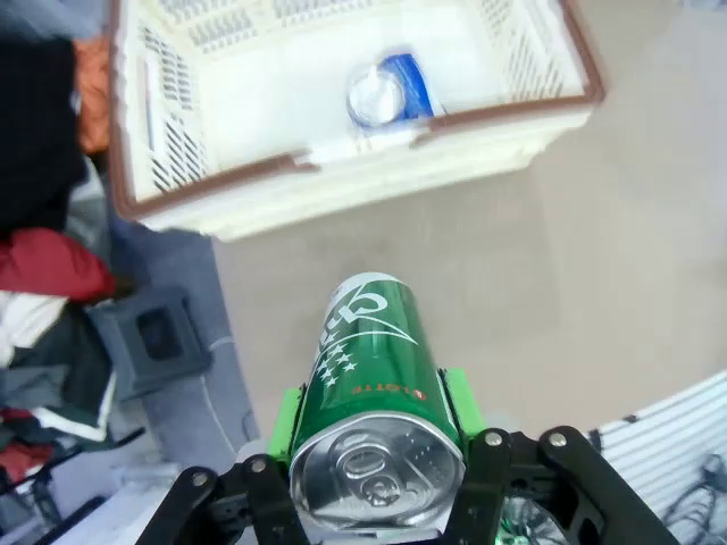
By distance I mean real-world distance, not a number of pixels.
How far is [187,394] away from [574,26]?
1.650 metres

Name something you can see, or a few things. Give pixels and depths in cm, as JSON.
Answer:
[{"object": "blue can", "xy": [392, 92], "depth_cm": 32.9}]

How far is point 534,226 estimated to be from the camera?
46.3 centimetres

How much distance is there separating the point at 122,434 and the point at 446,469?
1.901 m

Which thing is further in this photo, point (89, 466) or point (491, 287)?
point (89, 466)

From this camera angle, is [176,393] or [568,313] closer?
[568,313]

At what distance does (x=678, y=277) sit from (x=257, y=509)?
58.5 centimetres

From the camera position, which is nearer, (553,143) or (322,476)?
(322,476)

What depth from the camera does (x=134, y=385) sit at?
105.0 cm

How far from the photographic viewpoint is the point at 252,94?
1.540 ft

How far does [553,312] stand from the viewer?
466mm

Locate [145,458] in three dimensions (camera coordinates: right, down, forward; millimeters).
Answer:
(-965, 787, 1518)

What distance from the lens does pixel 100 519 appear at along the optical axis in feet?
3.859

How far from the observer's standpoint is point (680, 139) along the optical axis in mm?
440

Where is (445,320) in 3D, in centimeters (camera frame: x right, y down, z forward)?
(9.4, 4.8, 47.4)

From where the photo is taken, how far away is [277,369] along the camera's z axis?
19.27 inches

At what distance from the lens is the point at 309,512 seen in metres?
0.113

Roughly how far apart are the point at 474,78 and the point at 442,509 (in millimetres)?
475
